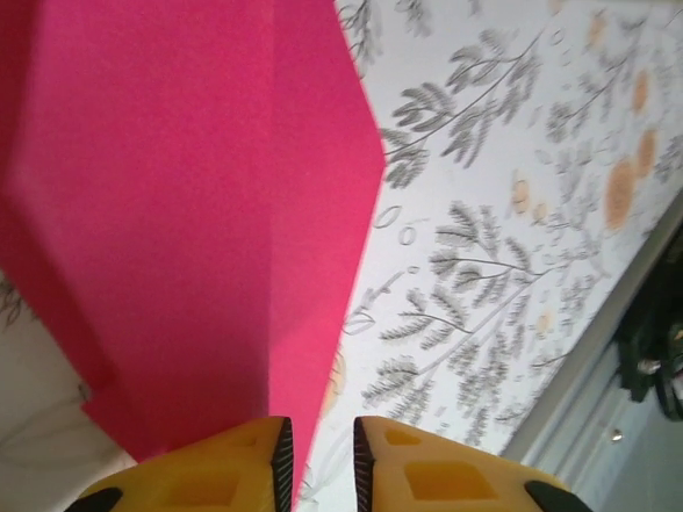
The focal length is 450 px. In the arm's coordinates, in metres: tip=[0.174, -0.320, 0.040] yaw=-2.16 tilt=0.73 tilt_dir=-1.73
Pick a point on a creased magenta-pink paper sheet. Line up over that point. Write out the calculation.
Creased magenta-pink paper sheet: at (184, 307)
Going straight down, the gripper lands at: (252, 390)
Gap right in the image ≈ -0.021 m
Gap up in the image ≈ 0.028 m
Image right, in the arm's axes = (cos(yaw), sin(yaw)) = (cos(-2.16), sin(-2.16)) = (-0.556, -0.831)
Image up, in the arm's axes = (-sin(yaw), cos(yaw)) = (0.831, -0.556)
Move = gap right × image right + gap up × image up = -0.021 × (-0.556, -0.831) + 0.028 × (0.831, -0.556) = (0.035, 0.002) m
Goal = tip + move = (0.174, -0.320) + (0.035, 0.002) = (0.209, -0.318) m
Distance to move = √(0.035² + 0.002²) = 0.035 m
Lined up before the move (within 0.02 m)? 0.035 ≥ 0.02, so no
